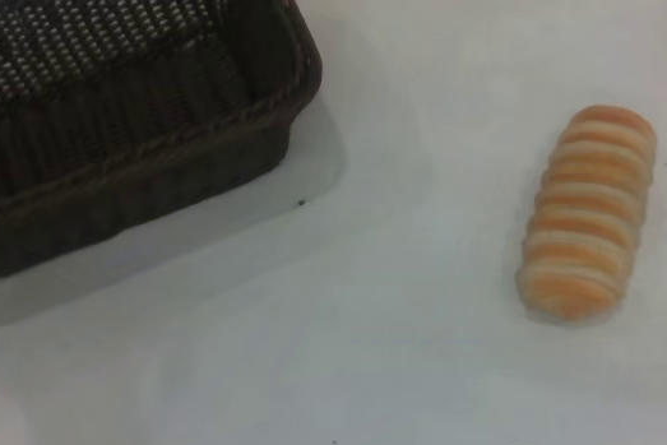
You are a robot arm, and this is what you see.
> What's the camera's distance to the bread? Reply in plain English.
The distance between the lens and the bread is 18.0 inches.
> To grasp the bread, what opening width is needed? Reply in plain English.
A grasp on the bread requires a jaw opening of about 2.5 inches.
